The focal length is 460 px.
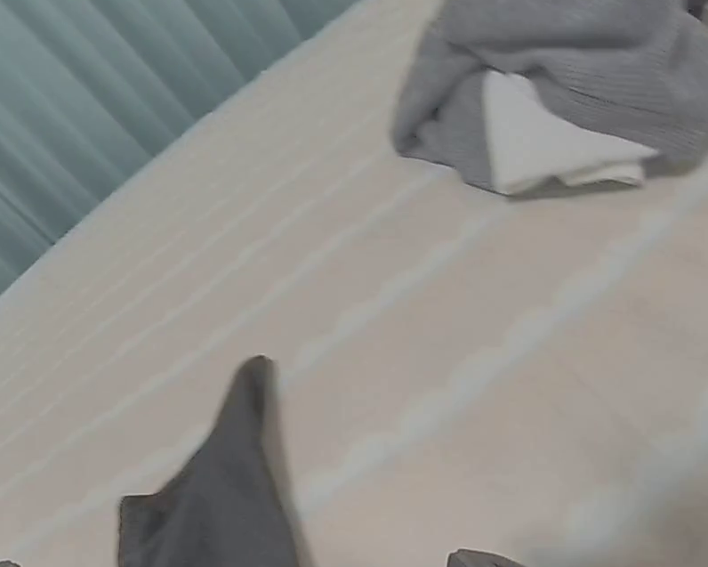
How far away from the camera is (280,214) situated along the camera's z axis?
1.293ft

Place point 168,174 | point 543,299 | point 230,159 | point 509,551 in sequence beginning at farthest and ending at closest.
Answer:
point 168,174, point 230,159, point 543,299, point 509,551

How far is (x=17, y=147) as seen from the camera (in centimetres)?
107.8

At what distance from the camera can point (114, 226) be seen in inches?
28.43

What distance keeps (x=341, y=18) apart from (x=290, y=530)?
1.044 meters

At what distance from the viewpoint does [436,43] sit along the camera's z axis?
320 millimetres

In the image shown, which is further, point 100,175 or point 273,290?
point 100,175

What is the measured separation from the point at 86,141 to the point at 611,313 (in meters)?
1.370

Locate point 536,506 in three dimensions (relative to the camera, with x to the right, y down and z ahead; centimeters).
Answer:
(6.5, 7.1, 14.5)

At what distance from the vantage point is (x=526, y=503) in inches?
5.79

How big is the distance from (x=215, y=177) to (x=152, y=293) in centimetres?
21.9

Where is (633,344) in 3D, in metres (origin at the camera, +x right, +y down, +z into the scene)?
(0.108, 0.020, 0.171)

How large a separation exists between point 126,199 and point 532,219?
2.629 ft

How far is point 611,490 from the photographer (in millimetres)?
138

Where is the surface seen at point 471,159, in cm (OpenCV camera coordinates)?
(7.2, -7.3, 28.1)

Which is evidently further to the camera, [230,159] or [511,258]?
[230,159]

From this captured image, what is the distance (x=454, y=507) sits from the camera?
0.514 ft

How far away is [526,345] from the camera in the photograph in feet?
0.633

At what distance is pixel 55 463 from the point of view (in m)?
0.288

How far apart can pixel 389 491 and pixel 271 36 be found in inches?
52.96

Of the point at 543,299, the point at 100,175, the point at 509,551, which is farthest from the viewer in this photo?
the point at 100,175

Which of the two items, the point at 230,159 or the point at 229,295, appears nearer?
the point at 229,295

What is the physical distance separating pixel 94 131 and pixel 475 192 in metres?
1.246
